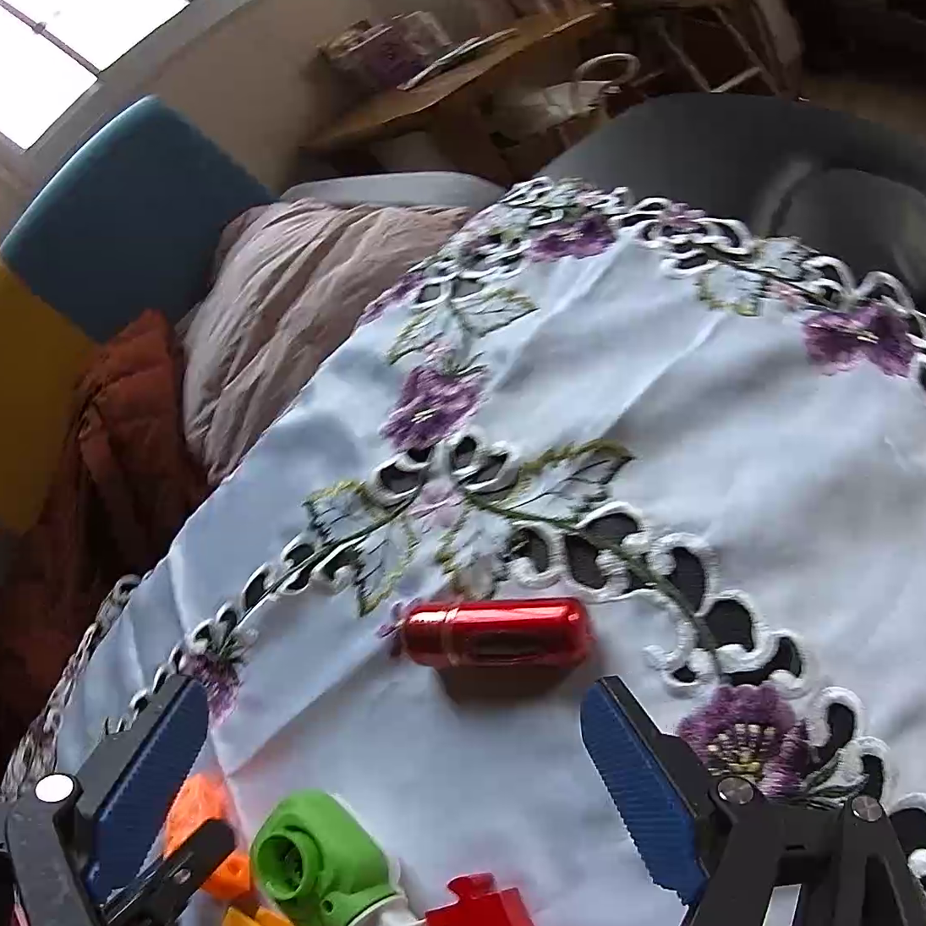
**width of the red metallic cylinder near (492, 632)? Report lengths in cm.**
Approx. 2.4 cm.

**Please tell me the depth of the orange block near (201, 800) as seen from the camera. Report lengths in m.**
Approx. 0.230 m.

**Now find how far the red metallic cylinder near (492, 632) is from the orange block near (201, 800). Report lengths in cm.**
Approx. 17.6 cm.

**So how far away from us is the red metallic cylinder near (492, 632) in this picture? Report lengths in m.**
Approx. 0.176 m.

